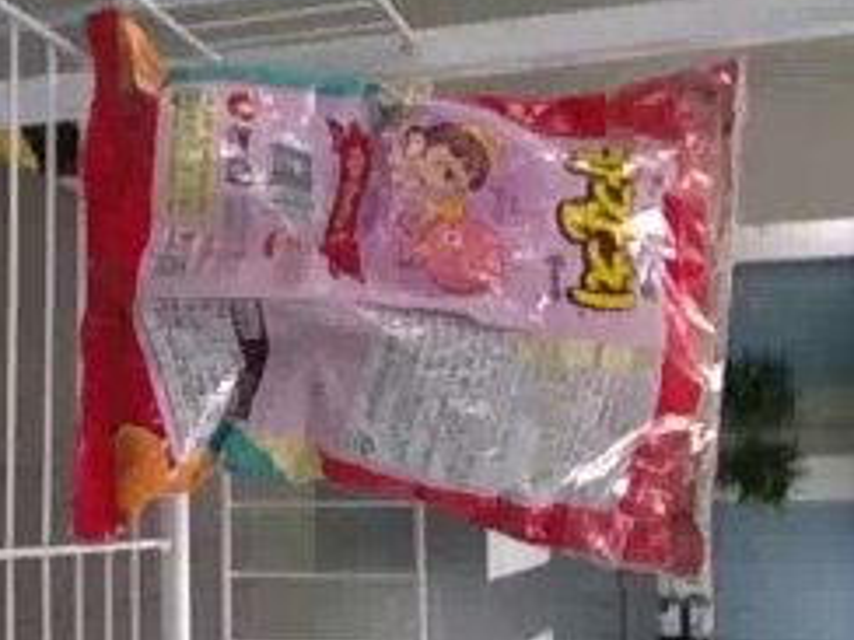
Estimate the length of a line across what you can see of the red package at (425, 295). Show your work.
True size: about 21.4 cm
Opposite edges: (90, 274), (722, 314)
Size in the image = sqrt((722 - 90)^2 + (314 - 274)^2) = 633 px
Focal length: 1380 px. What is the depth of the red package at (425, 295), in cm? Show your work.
Distance = focal length * true size / size in the image = 1380 * 21.4 / 633 = 46.7 cm
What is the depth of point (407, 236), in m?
0.435
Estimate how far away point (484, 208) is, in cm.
44.1
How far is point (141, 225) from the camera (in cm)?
44.6
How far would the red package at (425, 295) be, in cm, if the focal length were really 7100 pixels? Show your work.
Distance = focal length * true size / size in the image = 7100 * 21.4 / 633 = 240.0 cm
